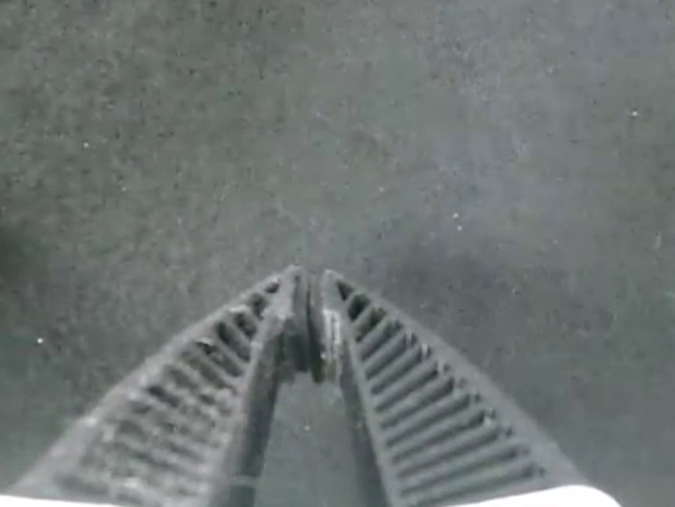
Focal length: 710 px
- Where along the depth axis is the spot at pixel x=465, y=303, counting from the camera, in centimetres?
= 17
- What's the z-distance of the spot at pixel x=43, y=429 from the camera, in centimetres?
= 16
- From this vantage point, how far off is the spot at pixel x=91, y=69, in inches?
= 7
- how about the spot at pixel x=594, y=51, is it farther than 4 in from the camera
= yes
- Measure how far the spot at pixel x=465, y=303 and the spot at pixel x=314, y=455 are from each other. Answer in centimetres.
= 5
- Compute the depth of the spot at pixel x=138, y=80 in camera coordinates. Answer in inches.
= 7
